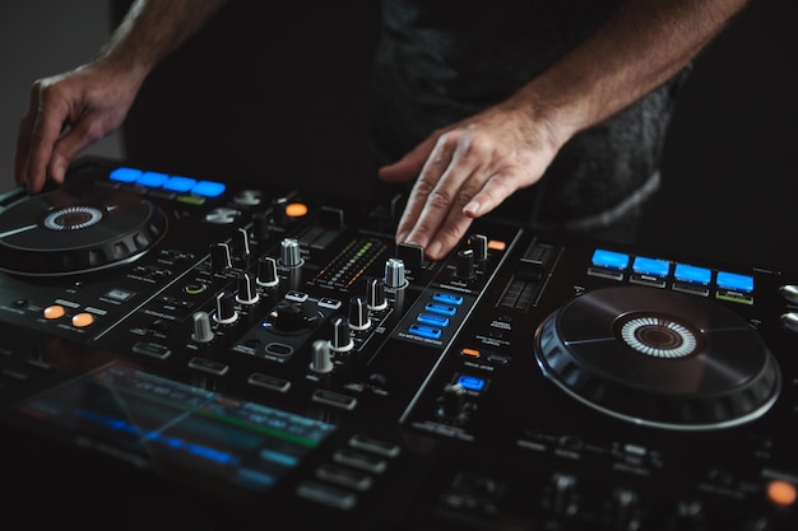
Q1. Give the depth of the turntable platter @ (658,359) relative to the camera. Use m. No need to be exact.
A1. 0.72 m

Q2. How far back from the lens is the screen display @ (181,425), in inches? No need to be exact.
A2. 27 in

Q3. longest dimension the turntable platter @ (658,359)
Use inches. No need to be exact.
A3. 6 in

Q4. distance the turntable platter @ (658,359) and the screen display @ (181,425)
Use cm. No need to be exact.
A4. 27 cm

